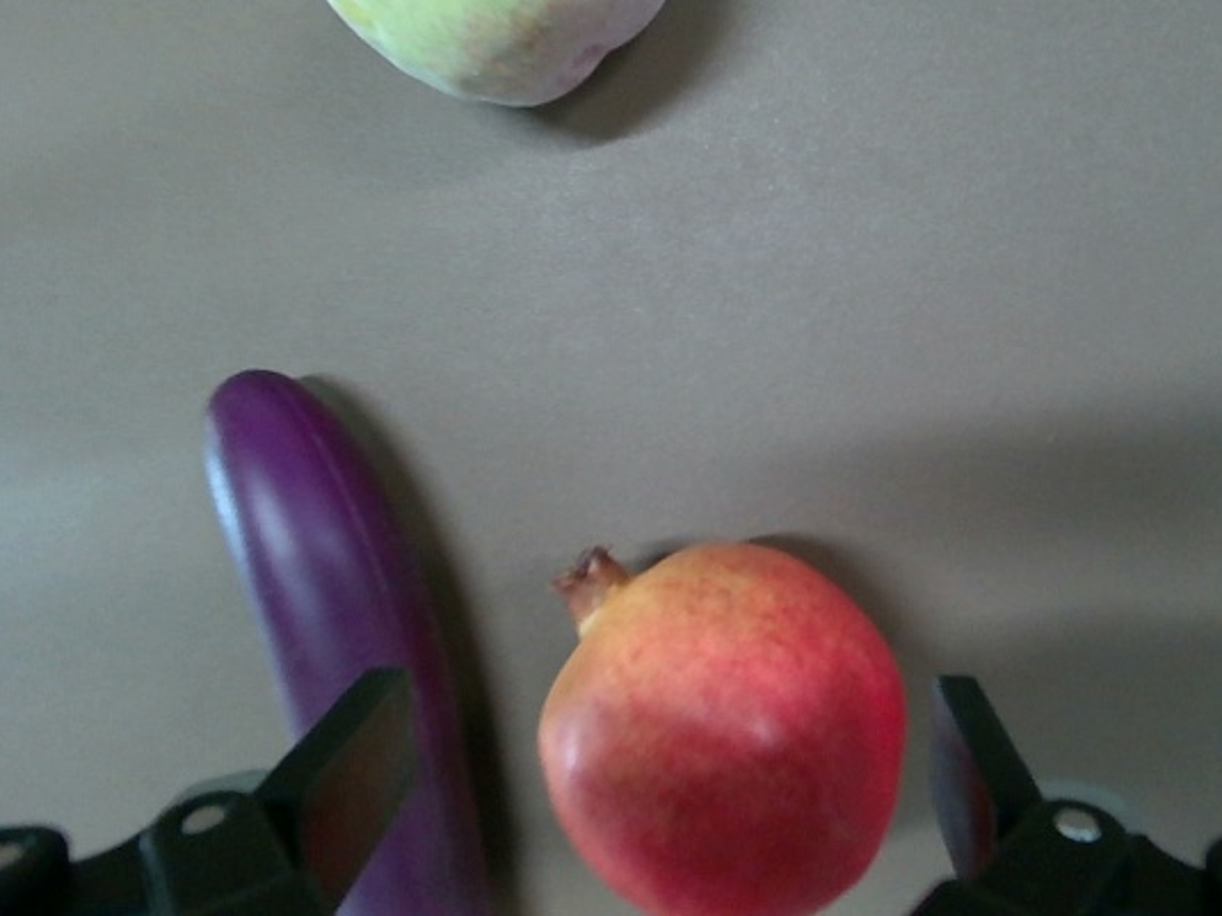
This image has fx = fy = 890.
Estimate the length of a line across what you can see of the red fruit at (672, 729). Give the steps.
Actual size ≈ 7.4 cm
Edges: (540, 729), (903, 729)
Apparent size = 903 − 540 = 363 px
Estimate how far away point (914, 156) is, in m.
0.216
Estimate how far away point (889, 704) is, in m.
0.180
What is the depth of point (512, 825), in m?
0.248
